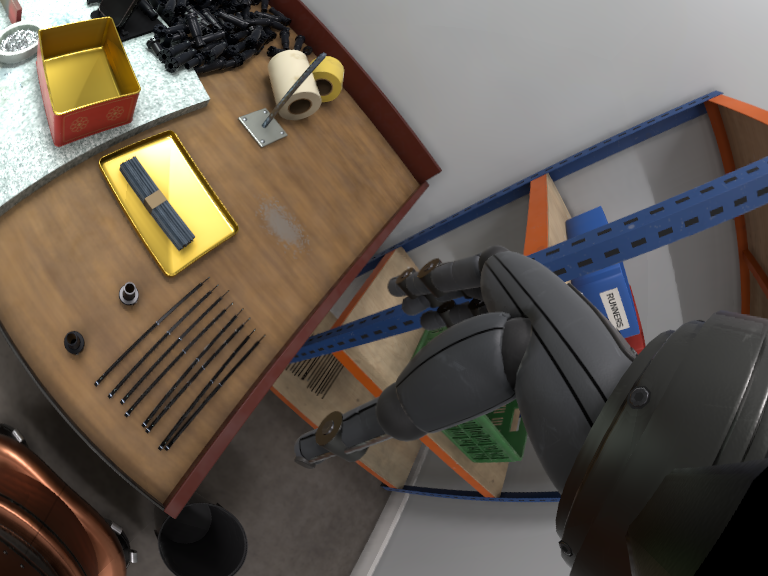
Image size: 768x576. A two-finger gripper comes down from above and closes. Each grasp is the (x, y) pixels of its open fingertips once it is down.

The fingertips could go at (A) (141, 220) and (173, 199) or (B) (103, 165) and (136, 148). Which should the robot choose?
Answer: A

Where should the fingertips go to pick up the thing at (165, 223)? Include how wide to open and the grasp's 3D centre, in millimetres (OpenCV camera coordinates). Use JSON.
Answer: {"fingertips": [[139, 213], [168, 195]], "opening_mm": 47, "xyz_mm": [-284, -103, 339]}

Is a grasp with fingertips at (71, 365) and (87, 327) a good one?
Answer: Yes

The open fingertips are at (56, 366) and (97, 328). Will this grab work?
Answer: Yes

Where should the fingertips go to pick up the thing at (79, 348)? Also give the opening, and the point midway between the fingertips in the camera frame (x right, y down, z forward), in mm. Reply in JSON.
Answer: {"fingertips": [[64, 329], [86, 360]], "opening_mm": 40, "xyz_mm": [-310, 57, 233]}

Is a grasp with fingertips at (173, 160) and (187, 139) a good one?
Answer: Yes

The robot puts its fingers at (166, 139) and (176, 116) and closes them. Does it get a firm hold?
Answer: No

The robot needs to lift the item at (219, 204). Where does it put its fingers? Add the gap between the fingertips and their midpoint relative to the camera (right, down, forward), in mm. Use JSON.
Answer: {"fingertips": [[177, 169], [211, 171]], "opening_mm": 50, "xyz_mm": [-260, -161, 392]}

